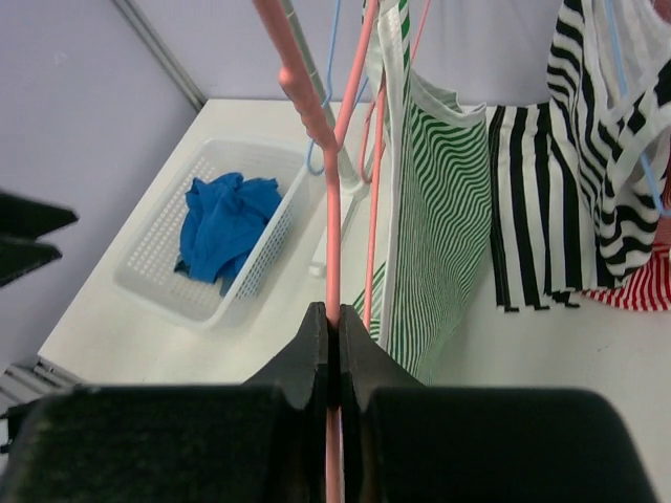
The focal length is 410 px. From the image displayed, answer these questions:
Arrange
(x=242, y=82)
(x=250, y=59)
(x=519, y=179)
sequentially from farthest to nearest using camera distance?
1. (x=242, y=82)
2. (x=250, y=59)
3. (x=519, y=179)

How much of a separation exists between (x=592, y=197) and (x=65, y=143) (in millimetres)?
925

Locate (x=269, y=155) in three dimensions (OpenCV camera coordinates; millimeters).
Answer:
(-126, -182, 742)

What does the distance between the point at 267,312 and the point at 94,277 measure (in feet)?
1.428

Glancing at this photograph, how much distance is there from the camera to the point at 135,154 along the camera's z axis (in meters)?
0.954

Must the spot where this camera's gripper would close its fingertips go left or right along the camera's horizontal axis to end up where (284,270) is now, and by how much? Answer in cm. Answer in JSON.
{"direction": "left", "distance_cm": 9.3}

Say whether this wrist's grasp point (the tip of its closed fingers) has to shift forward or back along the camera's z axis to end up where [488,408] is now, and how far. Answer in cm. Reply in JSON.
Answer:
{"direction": "back", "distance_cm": 11.7}

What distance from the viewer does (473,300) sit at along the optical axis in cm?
58.1

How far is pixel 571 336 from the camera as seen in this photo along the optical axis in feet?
1.706

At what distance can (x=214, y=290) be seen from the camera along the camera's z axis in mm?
733

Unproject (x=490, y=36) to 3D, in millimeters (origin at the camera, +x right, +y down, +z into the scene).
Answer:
(237, -347, 640)

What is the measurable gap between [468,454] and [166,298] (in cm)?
78.7

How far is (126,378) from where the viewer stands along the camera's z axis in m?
0.702

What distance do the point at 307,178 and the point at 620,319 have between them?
1.606ft

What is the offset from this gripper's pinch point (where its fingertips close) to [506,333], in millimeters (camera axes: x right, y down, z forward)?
(225, 85, 397)

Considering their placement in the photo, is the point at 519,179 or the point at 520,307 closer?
the point at 520,307

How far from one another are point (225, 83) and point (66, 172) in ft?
1.327

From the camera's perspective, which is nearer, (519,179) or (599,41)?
(599,41)

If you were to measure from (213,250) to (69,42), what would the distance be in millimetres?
528

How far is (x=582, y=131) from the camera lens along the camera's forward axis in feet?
1.477

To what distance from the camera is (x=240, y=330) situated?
67.8 centimetres

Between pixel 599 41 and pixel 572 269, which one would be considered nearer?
pixel 599 41

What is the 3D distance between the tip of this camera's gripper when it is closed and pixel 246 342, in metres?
0.548

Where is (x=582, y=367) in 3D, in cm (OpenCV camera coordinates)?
(29.8, 13.7, 50.0)

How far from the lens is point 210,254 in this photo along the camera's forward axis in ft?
2.165

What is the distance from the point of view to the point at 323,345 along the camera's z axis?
10.0cm

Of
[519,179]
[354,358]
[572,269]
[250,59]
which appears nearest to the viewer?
[354,358]
